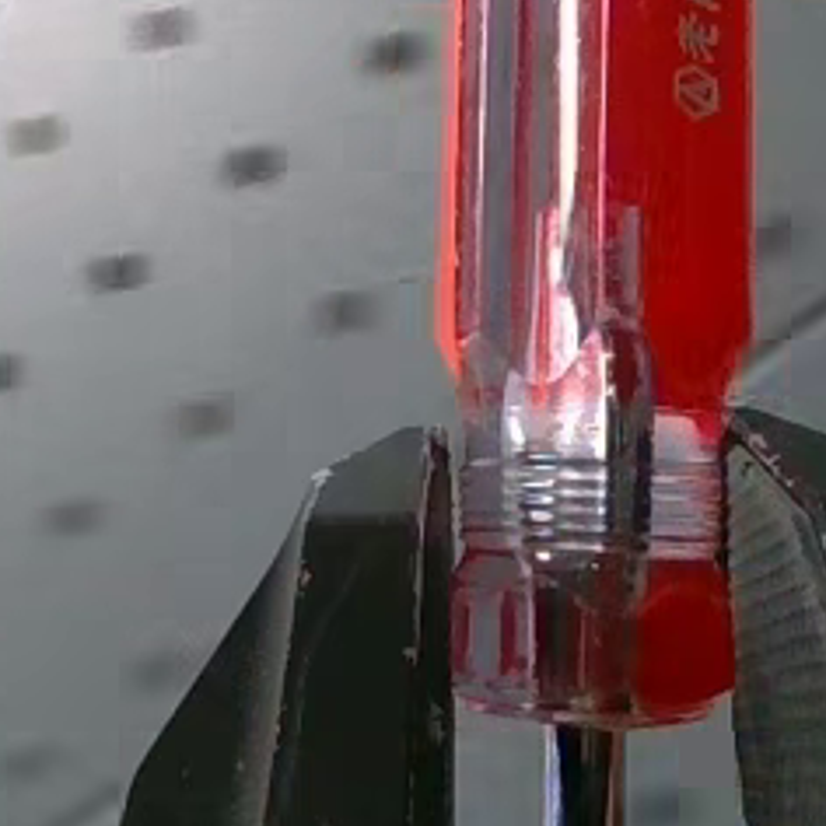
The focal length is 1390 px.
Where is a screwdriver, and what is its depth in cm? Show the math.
Pixel: (600, 78)
Edge pixels: (442, 344), (743, 344)
Span in pixels = 743 − 442 = 301 px
True span ≈ 2.3 cm
Distance from the camera = focal length × true span / span in pixels = 1390 × 2.3 / 301 = 10.6 cm
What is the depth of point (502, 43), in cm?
10.8
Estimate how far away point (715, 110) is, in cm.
10.6
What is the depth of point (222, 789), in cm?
6.7
